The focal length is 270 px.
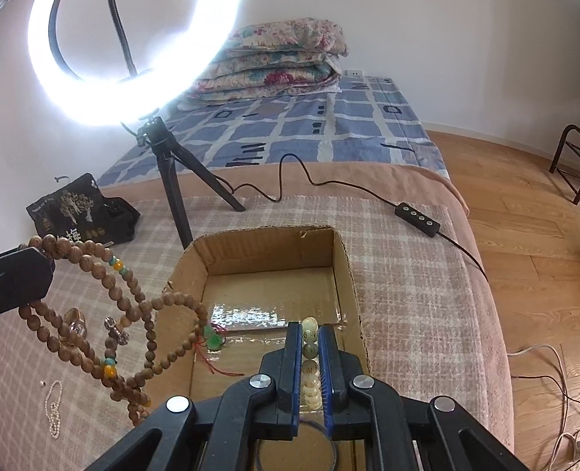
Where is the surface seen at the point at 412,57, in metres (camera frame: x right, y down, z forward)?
(0.630, -0.984, 1.077)

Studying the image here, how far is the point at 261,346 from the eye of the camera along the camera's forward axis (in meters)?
0.244

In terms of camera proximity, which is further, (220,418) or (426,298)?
(426,298)

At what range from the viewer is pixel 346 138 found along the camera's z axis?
23.47 inches

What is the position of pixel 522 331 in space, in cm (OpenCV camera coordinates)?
(62.3, 24.1, 47.0)

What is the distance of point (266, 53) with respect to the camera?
0.831 meters

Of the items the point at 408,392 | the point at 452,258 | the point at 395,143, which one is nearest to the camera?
the point at 408,392

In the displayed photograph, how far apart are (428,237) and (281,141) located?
42.6 centimetres

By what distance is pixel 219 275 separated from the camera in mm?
315

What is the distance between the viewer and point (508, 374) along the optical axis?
7.37 inches

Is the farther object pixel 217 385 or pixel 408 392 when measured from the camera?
pixel 217 385

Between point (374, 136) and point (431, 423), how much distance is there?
64.6 centimetres

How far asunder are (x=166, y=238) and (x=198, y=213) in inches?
2.68

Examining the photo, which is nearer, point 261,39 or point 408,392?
point 408,392

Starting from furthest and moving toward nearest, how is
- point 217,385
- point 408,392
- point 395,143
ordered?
point 395,143, point 217,385, point 408,392

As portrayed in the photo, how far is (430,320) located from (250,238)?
8.29 inches

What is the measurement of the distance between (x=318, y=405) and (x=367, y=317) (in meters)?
0.165

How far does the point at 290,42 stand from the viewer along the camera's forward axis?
29.83 inches

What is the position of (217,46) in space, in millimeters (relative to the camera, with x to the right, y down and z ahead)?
(-66, -170, 187)

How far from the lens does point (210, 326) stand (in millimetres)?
258

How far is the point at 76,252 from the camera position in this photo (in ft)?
0.260

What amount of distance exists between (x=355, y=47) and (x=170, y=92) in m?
1.333

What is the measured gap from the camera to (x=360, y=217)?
364mm
